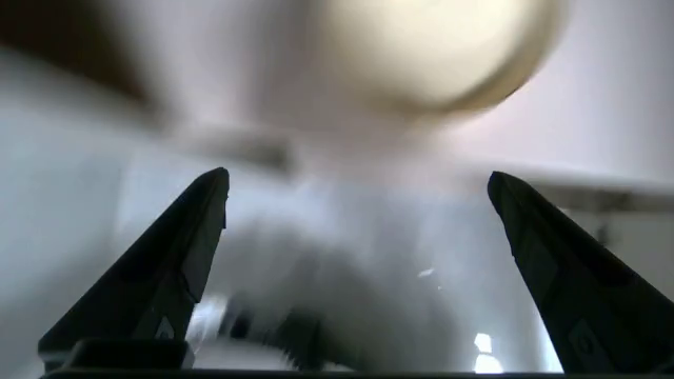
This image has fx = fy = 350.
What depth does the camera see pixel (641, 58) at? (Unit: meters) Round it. 0.20 m
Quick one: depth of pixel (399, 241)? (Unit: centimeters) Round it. 61 cm
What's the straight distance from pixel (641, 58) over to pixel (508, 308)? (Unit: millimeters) 466 mm
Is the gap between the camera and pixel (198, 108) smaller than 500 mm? yes
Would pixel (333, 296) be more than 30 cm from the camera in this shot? yes
